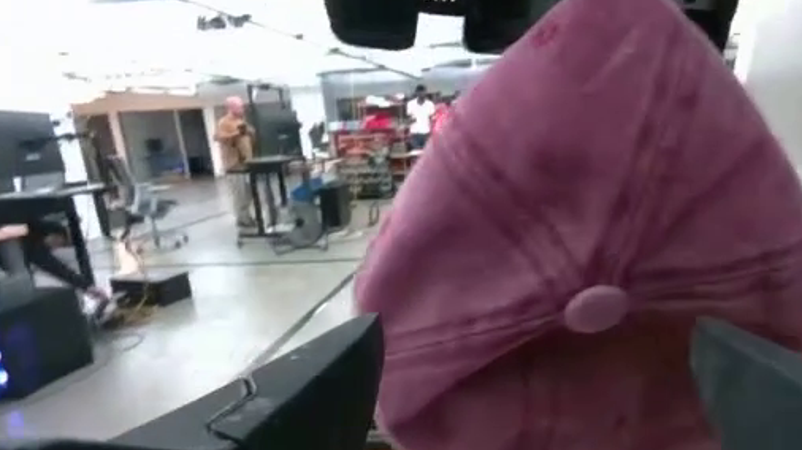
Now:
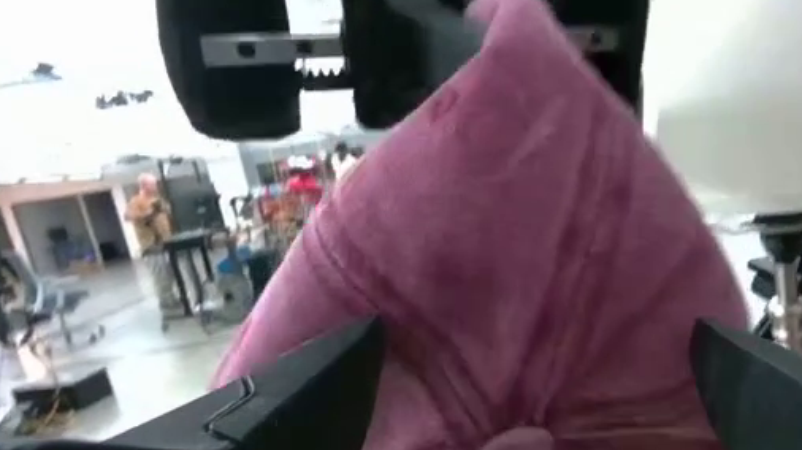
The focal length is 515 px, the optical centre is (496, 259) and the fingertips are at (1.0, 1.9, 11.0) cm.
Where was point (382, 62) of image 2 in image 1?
out of view
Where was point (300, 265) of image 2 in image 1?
[435, 162]
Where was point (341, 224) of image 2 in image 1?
[465, 128]
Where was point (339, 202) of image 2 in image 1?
[463, 111]
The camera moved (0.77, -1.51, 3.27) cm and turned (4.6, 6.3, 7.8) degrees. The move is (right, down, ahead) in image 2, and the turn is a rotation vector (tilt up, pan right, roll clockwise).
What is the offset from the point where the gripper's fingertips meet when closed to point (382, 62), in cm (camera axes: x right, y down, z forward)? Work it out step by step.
Match in image 1: out of view, so can't triangulate
Depth ≈ 18.8 cm
Right of the camera = (x - centre x) × depth / focal length = (382 - 496) × 18.8 / 515 = -4.2 cm
Down from the camera = (y - centre y) × depth / focal length = (62 - 259) × 18.8 / 515 = -7.2 cm
Offset = (right, down, depth) - fingertips = (-4.2, -7.2, 18.8) - (1.0, 1.9, 11.0) = (-5.2, -9.1, 7.8) cm
Between the fingers? no
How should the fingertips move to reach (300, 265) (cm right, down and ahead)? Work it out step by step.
Match in image 1: (435, 162)
Lens distortion: small
With the camera's turn undone = (435, 162) rotated by (-4.6, -6.3, -7.8) degrees = (368, 216)
Disparity in x = 368 - 300 = 68 px
Pixels from centre = 368 - 496 = -128 px
Depth = (focal length × move right - pixels from centre × move ahead) / disparity = (515 × 0.77 - (-128) × 3.27) / 68 = (396.55 - (-418.56)) / 68 = 815.11 / 68 = 12.0 cm
Right of the camera = (x - centre x) × depth / focal length = (300 - 496) × 12.0 / 515 = -4.6 cm
Down from the camera = (y - centre y) × depth / focal length = (265 - 259) × 12.0 / 515 = 0.1 cm
Offset = (right, down, depth) - fingertips = (-4.6, 0.1, 12.0) - (1.0, 1.9, 11.0) = (-5.6, -1.8, 1.0) cm
Between the fingers? no
